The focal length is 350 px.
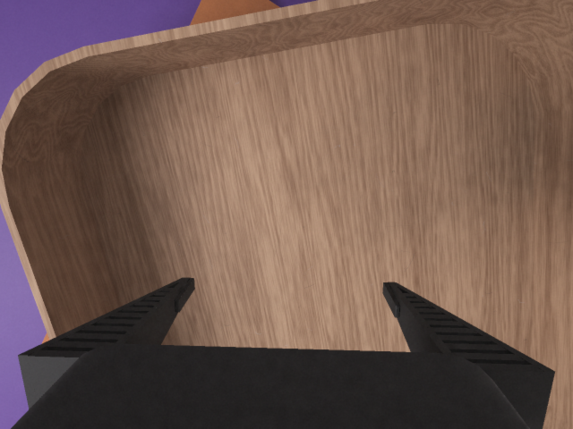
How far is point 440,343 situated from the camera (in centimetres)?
10.8

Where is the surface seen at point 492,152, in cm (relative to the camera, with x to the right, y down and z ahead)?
(12.6, -3.8, 21.4)

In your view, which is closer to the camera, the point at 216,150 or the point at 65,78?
the point at 65,78

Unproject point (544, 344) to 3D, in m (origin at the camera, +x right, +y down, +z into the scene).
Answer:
(0.170, 0.086, 0.230)

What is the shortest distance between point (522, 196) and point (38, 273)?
283mm

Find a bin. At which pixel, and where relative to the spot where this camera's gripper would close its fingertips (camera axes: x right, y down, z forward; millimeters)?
[309, 176], offset (14, -59, 52)

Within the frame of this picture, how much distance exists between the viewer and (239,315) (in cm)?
24.9

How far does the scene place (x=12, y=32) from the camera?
0.21 m

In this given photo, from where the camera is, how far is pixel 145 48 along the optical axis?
0.15 meters

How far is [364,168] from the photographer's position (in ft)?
0.72

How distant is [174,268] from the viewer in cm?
24.2

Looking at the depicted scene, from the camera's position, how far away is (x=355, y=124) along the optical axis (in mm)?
213

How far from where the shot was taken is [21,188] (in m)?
0.18

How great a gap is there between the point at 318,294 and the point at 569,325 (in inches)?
5.84

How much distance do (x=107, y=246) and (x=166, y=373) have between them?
19.1 cm

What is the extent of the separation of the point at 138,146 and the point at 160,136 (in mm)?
16

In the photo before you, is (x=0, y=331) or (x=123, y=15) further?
(x=0, y=331)

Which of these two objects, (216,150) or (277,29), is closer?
(277,29)
